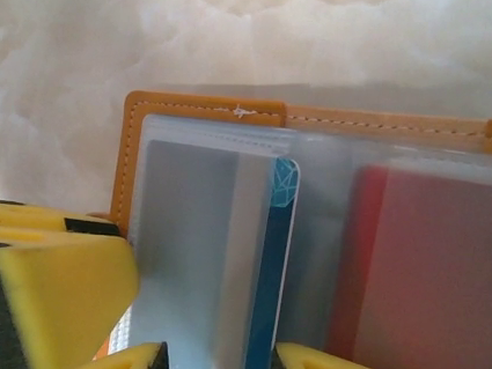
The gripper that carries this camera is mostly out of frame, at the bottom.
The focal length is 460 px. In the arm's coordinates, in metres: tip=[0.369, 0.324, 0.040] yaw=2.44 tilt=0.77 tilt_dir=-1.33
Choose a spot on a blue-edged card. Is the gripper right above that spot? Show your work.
Blue-edged card: pixel (264, 317)
Going straight down, the gripper lands at: (247, 350)
Offset right in the picture ≈ 0.004 m
Offset up in the picture ≈ 0.009 m
Picture right, in the arm's axes = (cos(yaw), sin(yaw)) = (cos(2.44), sin(2.44)) = (-0.764, 0.645)
Picture up, in the arm's axes = (-sin(yaw), cos(yaw)) = (-0.645, -0.764)
Move = offset right × picture right + offset up × picture up = 0.004 × (-0.764, 0.645) + 0.009 × (-0.645, -0.764) = (-0.009, -0.004) m
Target = tip + move = (0.369, 0.324) + (-0.009, -0.004) = (0.360, 0.320) m
Length of the move = √((-0.009)² + (-0.004)²) = 0.010 m
Lined up (within 0.02 m)? 0.010 < 0.02, so yes
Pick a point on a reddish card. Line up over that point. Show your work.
Reddish card: pixel (470, 303)
Going straight down, the gripper lands at: (247, 350)
Offset right in the picture ≈ 0.043 m
Offset up in the picture ≈ 0.017 m
Picture right, in the arm's axes = (cos(yaw), sin(yaw)) = (cos(2.44), sin(2.44)) = (-0.764, 0.645)
Picture up, in the arm's axes = (-sin(yaw), cos(yaw)) = (-0.645, -0.764)
Move = offset right × picture right + offset up × picture up = 0.043 × (-0.764, 0.645) + 0.017 × (-0.645, -0.764) = (-0.044, 0.015) m
Target = tip + move = (0.369, 0.324) + (-0.044, 0.015) = (0.325, 0.339) m
Length of the move = √((-0.044)² + 0.015²) = 0.046 m
Lined up to begin with (within 0.02 m)? 0.046 ≥ 0.02, so no
